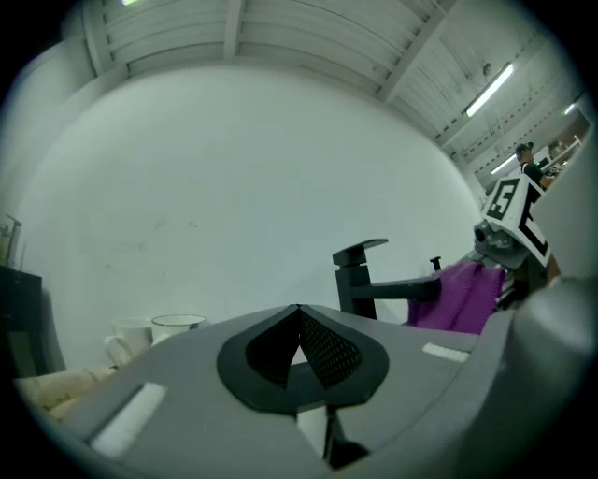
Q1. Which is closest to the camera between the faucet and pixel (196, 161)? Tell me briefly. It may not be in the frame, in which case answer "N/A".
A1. The faucet is nearer.

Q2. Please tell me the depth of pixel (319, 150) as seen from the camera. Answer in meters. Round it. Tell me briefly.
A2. Its depth is about 0.39 metres.

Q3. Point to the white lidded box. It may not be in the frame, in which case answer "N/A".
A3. N/A

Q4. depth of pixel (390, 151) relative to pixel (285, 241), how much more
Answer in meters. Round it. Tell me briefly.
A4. Pixel (390, 151) is 0.30 metres farther back.

